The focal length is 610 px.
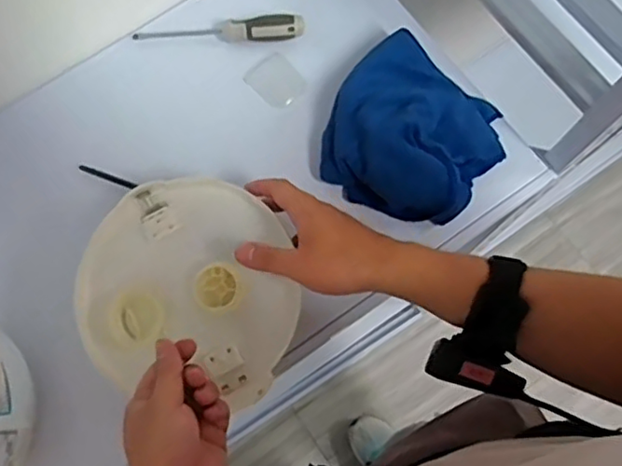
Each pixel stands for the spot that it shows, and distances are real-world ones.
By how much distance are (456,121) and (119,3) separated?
47.6 cm

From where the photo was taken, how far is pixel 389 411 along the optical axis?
4.818 feet

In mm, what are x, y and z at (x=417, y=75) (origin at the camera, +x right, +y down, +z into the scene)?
(108, -160, 632)

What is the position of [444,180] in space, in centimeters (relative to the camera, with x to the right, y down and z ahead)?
(12.4, -4.9, 58.3)

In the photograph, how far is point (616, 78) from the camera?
1.982ft

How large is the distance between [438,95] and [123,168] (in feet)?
1.198

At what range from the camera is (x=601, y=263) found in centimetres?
162.9

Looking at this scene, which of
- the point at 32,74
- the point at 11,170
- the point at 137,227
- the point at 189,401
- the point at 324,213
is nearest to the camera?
the point at 189,401

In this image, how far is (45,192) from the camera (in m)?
0.715

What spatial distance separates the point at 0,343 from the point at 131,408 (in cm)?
14.7

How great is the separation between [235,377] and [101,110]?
1.210ft

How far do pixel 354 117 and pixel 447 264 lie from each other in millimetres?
197

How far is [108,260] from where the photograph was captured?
57.3 cm

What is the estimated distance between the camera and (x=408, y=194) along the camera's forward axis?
59.4 cm

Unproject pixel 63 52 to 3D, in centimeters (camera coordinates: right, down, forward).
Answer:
(-33.9, -24.8, 82.3)

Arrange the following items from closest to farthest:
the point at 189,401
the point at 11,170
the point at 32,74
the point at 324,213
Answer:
the point at 189,401
the point at 324,213
the point at 11,170
the point at 32,74

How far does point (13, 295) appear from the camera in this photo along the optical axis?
705 mm

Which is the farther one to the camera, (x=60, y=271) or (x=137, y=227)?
(x=60, y=271)

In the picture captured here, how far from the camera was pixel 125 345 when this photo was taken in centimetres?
55.9

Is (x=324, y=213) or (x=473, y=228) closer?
(x=324, y=213)

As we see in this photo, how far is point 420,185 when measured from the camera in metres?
0.587

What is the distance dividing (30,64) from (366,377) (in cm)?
100.2

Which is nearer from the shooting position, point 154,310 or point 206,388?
point 206,388
